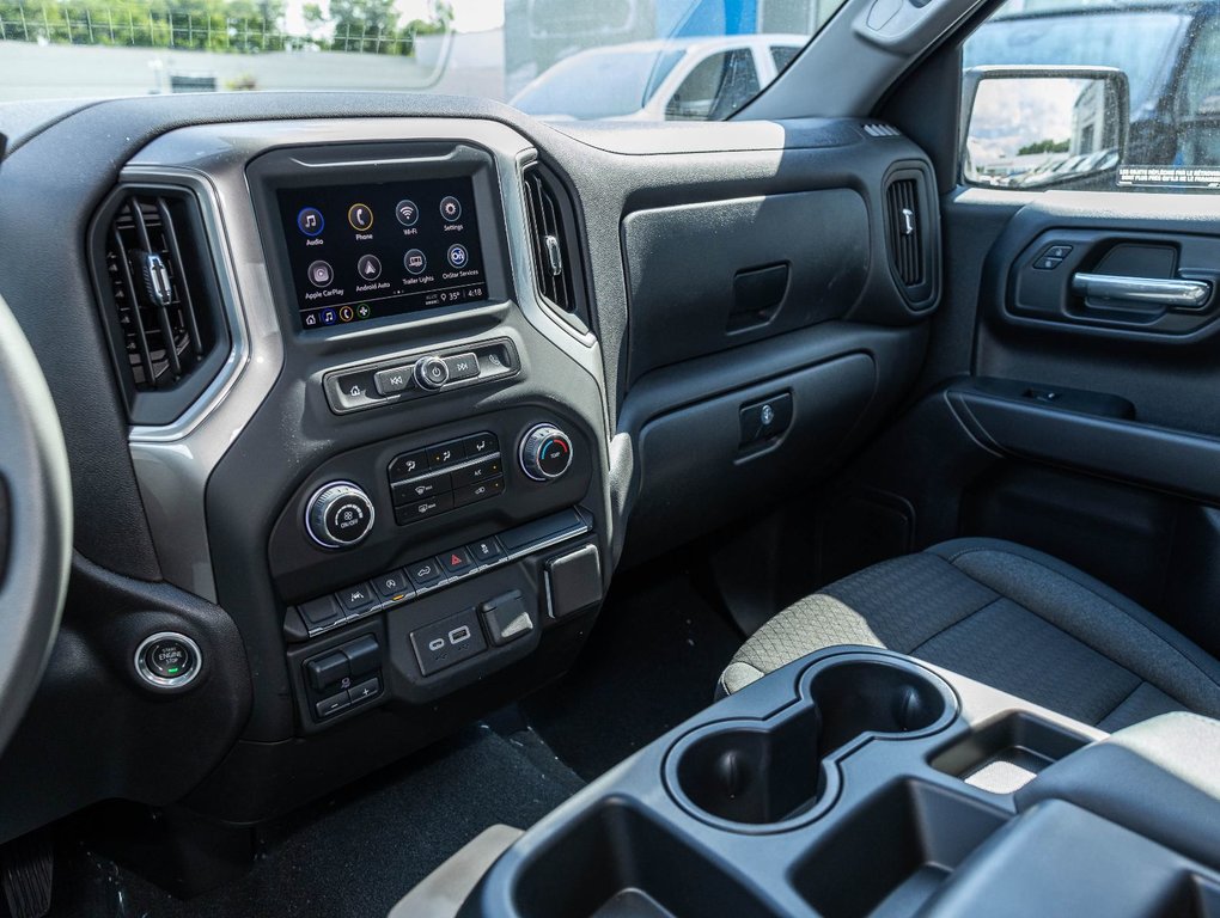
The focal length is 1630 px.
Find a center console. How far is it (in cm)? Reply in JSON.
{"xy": [382, 440], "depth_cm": 116.7}
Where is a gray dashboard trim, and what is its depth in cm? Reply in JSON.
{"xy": [257, 314], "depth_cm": 110.5}
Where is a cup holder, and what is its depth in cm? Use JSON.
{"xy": [803, 741], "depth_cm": 113.6}
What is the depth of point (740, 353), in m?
1.573
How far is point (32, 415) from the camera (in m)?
0.933
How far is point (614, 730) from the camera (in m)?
1.710
